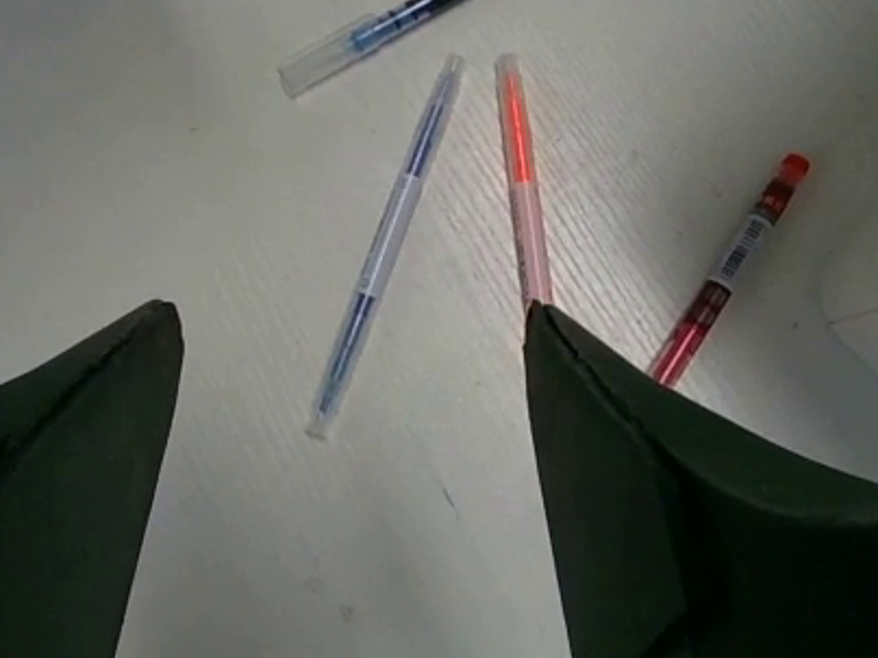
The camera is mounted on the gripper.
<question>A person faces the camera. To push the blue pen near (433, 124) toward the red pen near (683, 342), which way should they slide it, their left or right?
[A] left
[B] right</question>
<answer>A</answer>
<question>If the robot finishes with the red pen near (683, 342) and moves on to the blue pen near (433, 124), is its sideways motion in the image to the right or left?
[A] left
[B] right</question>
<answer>A</answer>
